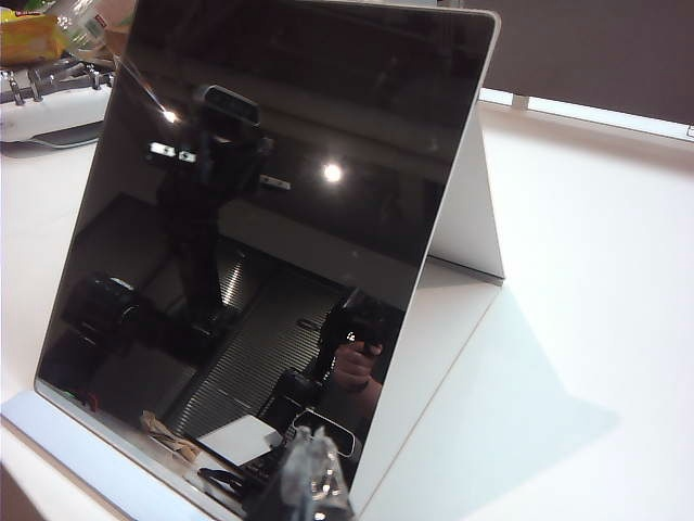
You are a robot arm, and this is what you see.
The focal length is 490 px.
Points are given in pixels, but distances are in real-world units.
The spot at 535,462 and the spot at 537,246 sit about 20.7 cm from each other.
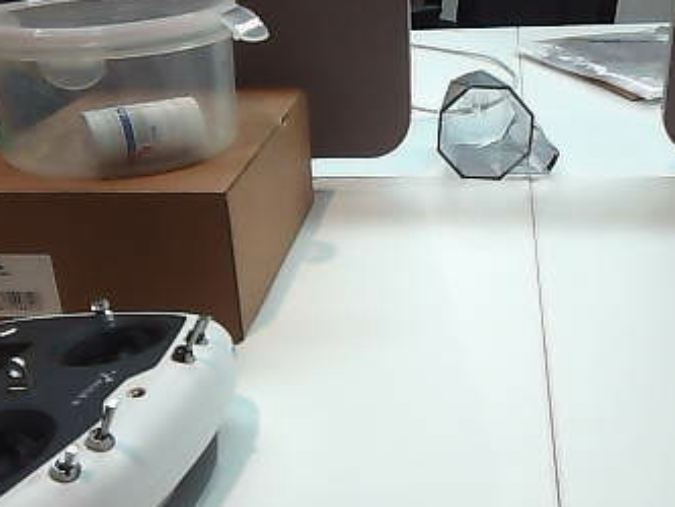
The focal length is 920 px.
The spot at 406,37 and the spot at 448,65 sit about 47.4 cm from each other.
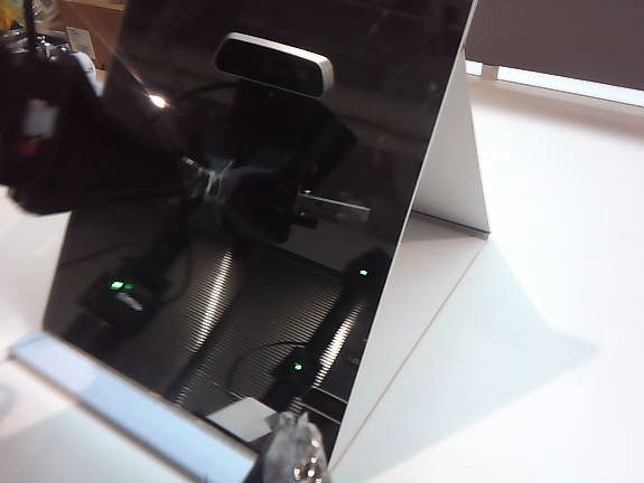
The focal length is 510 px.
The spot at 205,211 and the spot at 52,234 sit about 21.5 cm from each other.
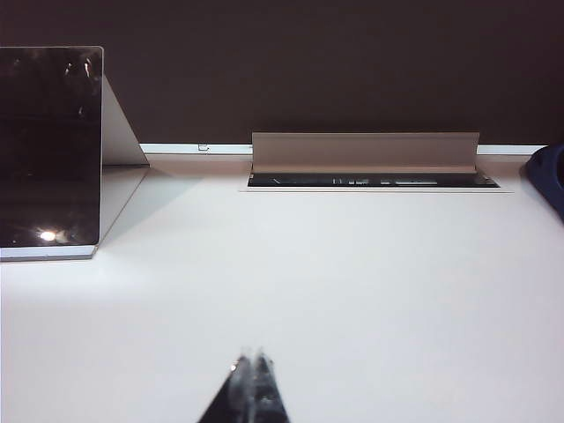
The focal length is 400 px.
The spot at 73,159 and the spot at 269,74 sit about 32.8 cm from each other.
